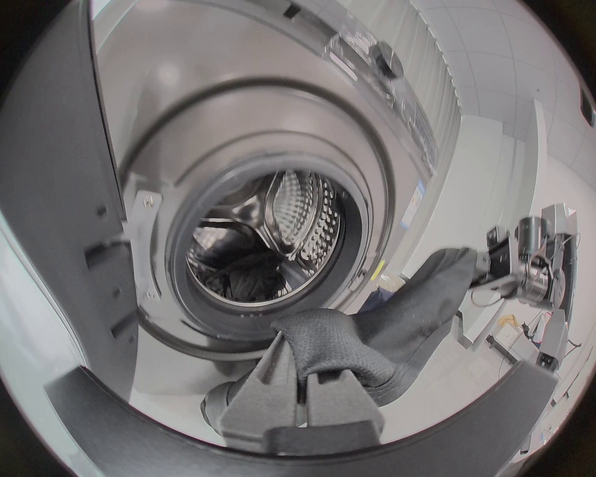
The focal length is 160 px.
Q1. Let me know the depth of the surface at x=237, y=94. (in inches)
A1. 4.3 in

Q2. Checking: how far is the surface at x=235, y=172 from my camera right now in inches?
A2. 5.4 in

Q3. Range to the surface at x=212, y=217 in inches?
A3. 16.4 in

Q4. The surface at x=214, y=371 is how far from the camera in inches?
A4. 10.0 in

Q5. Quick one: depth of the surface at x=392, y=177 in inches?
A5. 9.6 in

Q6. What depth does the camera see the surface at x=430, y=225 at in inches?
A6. 74.0 in

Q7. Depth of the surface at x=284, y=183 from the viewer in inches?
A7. 18.3 in

